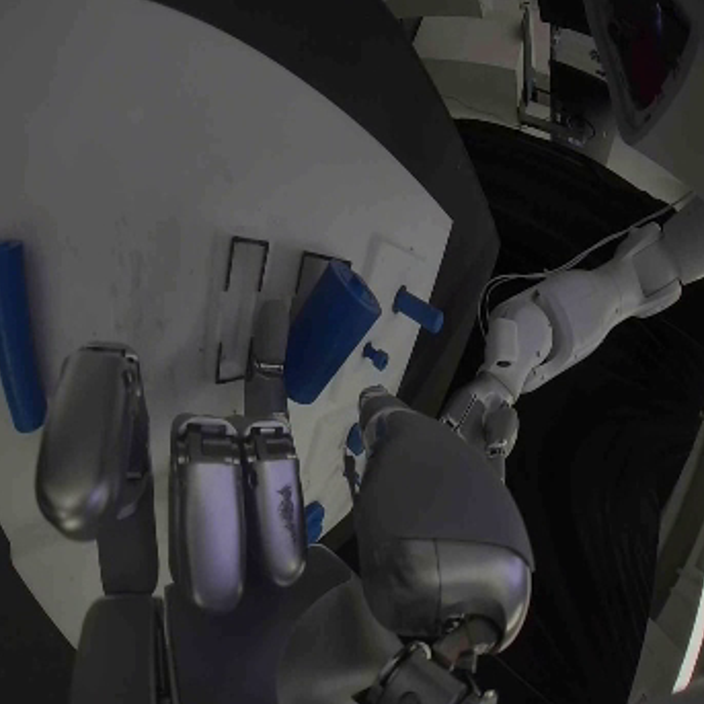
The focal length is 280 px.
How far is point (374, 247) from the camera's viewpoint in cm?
20.4

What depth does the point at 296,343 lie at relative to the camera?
14.3 centimetres

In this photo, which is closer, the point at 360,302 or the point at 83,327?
the point at 83,327

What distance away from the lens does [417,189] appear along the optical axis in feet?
0.755

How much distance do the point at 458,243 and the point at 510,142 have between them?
122.3 cm

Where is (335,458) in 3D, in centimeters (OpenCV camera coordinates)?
(-1.6, 9.2, 28.9)

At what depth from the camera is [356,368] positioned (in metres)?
0.240

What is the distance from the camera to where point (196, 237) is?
99 millimetres

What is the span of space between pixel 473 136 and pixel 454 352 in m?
1.119

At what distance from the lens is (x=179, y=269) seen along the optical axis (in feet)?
0.320

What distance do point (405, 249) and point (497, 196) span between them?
1.255 m

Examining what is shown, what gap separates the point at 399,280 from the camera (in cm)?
24.6

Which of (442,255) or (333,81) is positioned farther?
(442,255)

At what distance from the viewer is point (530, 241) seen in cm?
110.9

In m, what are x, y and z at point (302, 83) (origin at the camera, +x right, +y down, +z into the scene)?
(-0.019, -0.106, 0.113)

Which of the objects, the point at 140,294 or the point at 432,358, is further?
the point at 432,358

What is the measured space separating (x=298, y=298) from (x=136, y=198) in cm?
8.6

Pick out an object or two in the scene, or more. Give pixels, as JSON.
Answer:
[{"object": "blue bar", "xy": [11, 331]}]
